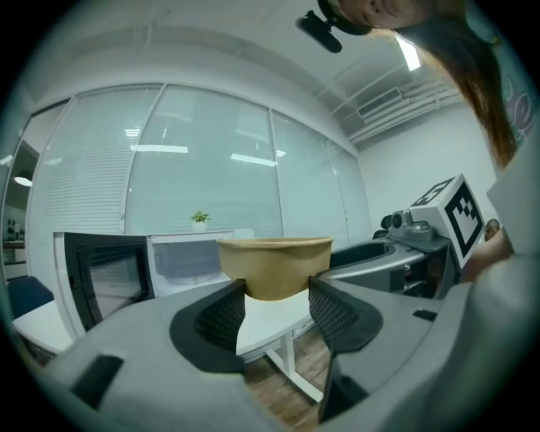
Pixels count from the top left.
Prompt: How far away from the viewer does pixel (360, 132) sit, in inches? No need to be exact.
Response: From the lens, pixel (360, 132) is about 78 inches away.

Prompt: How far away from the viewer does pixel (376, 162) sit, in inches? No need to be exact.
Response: From the lens, pixel (376, 162) is about 82 inches away.

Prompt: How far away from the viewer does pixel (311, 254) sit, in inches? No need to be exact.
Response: From the lens, pixel (311, 254) is about 3 inches away.

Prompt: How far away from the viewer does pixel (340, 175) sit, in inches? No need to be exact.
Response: From the lens, pixel (340, 175) is about 67 inches away.

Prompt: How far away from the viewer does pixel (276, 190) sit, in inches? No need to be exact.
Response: From the lens, pixel (276, 190) is about 41 inches away.

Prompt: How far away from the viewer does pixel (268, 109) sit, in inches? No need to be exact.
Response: From the lens, pixel (268, 109) is about 46 inches away.

